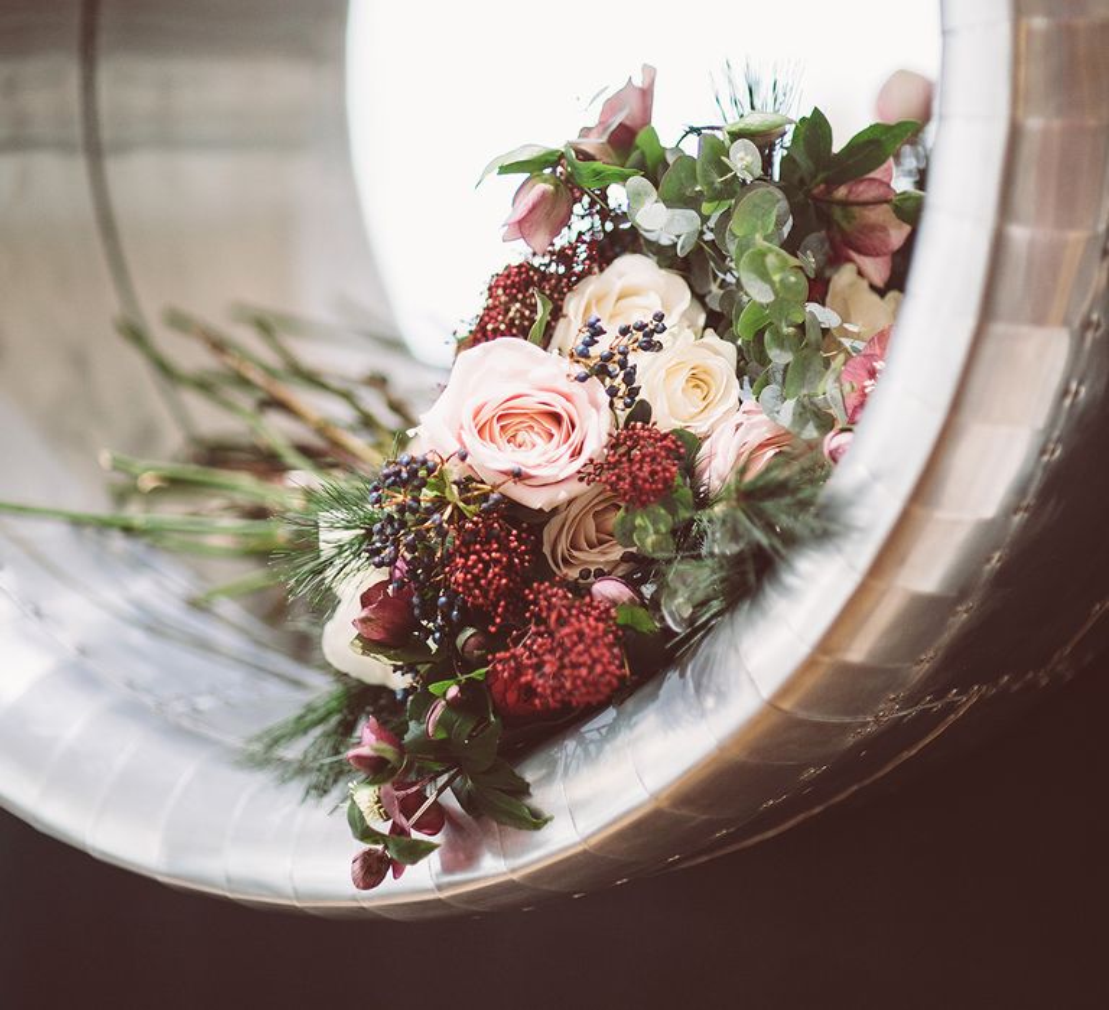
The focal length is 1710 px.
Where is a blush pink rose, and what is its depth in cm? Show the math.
Location: (519, 422)
Edge pixels: (444, 390), (598, 455)
Size in the image = √((598 - 444)² + (455 - 390)²) = 167 px
Actual size ≈ 6.9 cm
Distance from the camera = focal length × actual size / size in the image = 1710 × 6.9 / 167 = 70.7 cm
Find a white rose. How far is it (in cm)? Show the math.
Location: (627, 300)
Edge pixels: (562, 313), (688, 287)
Size in the image = √((688 - 562)² + (313 - 287)²) = 129 px
Actual size ≈ 5.6 cm
Distance from the camera = focal length × actual size / size in the image = 1710 × 5.6 / 129 = 74.2 cm
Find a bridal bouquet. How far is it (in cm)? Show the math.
Location: (610, 443)
Edge pixels: (355, 882), (823, 120)
Size in the image = √((823 - 355)² + (882 - 120)²) = 894 px
Actual size ≈ 37.1 cm
Distance from the camera = focal length × actual size / size in the image = 1710 × 37.1 / 894 = 71.0 cm
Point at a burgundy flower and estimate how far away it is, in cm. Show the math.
Location: (865, 222)
Edge pixels: (857, 179), (878, 286)
Size in the image = √((878 - 857)² + (286 - 179)²) = 109 px
Actual size ≈ 4.7 cm
Distance from the camera = focal length × actual size / size in the image = 1710 × 4.7 / 109 = 73.7 cm
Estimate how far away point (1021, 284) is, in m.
0.571
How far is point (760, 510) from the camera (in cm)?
63.1
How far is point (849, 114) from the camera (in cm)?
78.3
